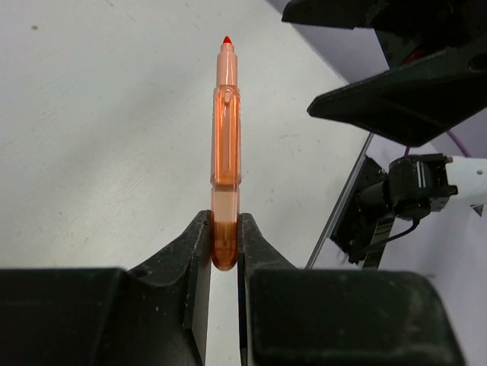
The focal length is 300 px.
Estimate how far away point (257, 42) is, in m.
0.543
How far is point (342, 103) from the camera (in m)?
0.165
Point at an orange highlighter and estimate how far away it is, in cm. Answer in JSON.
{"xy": [225, 179], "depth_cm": 13.1}
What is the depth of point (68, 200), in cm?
32.9
